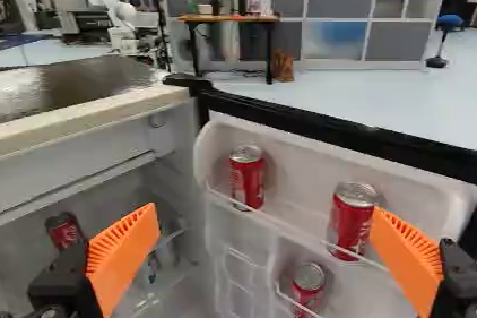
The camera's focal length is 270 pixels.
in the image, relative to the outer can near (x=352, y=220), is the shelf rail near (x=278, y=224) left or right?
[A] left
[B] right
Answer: [A]
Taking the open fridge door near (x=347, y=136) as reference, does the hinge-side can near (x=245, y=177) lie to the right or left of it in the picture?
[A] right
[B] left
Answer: [B]
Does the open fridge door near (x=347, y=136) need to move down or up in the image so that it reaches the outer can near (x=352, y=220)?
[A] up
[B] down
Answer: [B]
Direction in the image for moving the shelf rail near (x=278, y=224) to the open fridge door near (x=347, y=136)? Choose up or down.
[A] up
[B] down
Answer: [A]
